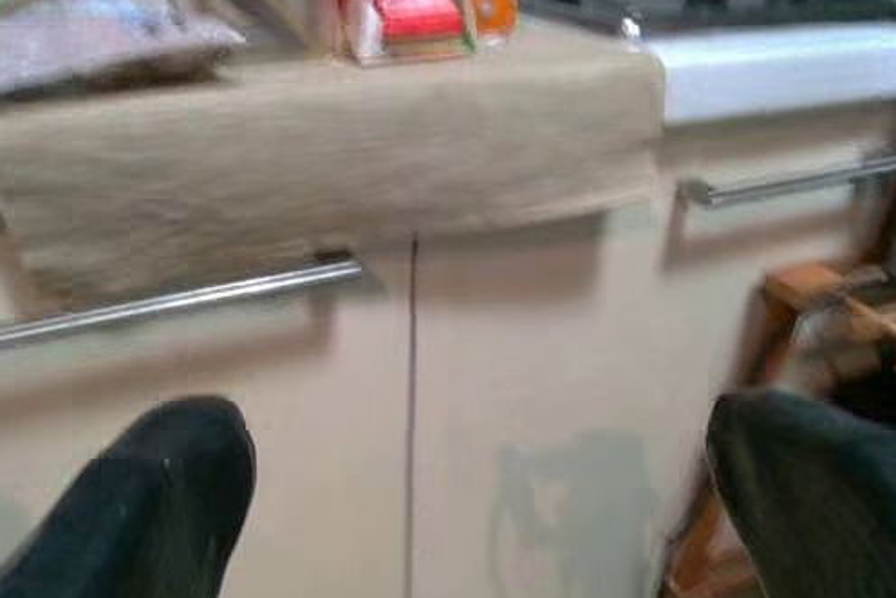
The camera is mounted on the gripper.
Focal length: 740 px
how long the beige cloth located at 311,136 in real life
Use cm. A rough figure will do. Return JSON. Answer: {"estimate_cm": 30}
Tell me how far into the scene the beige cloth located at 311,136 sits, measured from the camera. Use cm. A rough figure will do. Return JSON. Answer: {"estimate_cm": 30}
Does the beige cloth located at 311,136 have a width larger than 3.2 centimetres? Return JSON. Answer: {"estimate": true}
